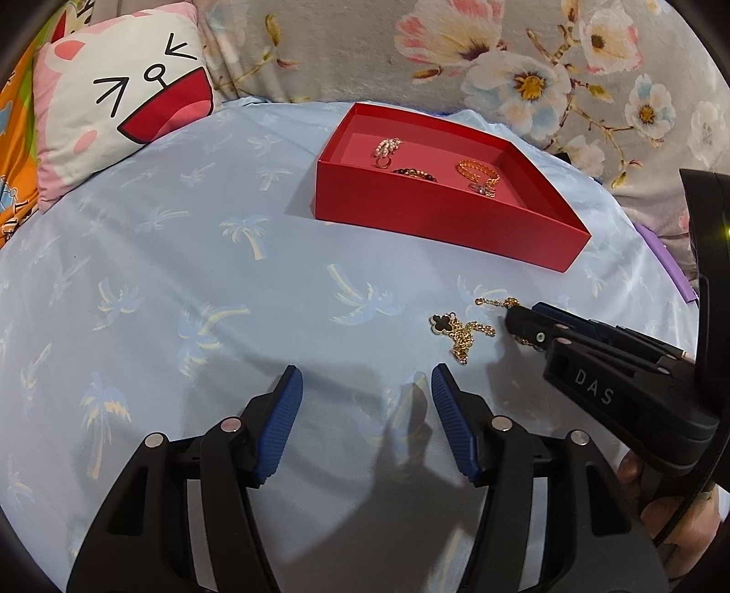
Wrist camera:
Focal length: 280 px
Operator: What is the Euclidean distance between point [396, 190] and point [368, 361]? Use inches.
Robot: 4.6 inches
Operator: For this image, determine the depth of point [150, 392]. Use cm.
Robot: 10.3 centimetres
